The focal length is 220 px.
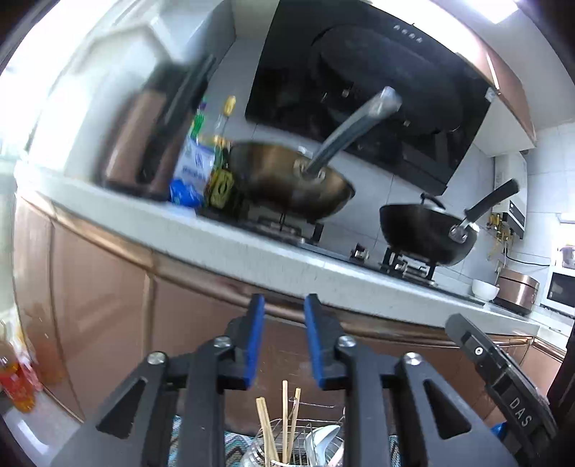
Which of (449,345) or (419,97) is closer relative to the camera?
(449,345)

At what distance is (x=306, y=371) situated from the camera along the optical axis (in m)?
0.268

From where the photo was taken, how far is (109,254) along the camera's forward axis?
0.237 meters

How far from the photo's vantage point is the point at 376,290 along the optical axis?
0.253 m

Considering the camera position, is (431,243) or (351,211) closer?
(431,243)

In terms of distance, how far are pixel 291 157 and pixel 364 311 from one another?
11.46 inches

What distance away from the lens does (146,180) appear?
11.26 inches

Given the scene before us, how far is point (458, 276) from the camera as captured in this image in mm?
897

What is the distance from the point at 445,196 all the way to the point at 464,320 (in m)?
1.026

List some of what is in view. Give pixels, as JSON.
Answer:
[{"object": "wire utensil holder", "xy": [314, 424]}]

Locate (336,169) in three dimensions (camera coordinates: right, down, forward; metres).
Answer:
(0.202, -0.285, 0.813)

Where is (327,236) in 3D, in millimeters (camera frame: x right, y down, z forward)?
(163, -22, 838)

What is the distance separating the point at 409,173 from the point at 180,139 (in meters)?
0.842

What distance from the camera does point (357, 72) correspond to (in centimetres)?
48.5

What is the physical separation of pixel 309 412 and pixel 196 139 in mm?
586

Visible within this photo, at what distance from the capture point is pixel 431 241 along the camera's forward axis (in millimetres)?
461

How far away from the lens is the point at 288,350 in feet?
0.860

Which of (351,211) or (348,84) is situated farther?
(351,211)
